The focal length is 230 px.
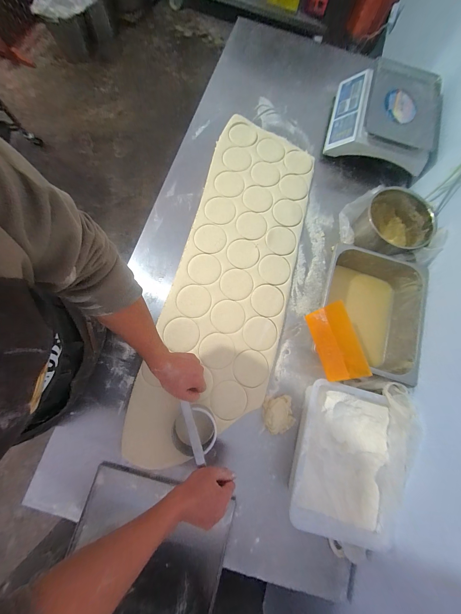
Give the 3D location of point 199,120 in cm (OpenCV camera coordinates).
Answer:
(-11.3, -67.6, 82.4)

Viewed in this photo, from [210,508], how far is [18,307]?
0.474 meters

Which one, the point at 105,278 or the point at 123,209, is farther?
the point at 123,209

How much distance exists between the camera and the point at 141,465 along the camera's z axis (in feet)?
1.862

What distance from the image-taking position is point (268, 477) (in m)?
0.576

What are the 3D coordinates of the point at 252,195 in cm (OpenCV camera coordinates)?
(7.3, -36.5, 74.6)

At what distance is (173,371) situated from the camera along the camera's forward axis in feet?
1.599

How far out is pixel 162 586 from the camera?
0.524m

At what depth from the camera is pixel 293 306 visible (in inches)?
26.91

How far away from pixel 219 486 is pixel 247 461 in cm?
14.9

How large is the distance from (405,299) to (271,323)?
0.390 meters

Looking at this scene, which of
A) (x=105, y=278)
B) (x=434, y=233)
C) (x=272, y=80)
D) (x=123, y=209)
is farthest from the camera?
(x=123, y=209)

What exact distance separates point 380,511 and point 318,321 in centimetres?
47.1

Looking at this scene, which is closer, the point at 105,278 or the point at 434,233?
the point at 105,278

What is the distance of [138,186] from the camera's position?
1.756 m

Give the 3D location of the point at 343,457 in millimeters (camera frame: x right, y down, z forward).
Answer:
(276, 369, 556)

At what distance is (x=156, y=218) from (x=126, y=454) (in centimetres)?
67.2

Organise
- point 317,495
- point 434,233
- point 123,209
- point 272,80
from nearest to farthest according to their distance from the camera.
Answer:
1. point 317,495
2. point 434,233
3. point 272,80
4. point 123,209

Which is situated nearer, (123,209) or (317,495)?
(317,495)

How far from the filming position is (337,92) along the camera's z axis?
84.4cm

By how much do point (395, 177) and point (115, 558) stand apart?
46.91 inches

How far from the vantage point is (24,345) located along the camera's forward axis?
22.5 cm

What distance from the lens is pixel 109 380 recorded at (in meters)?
0.603
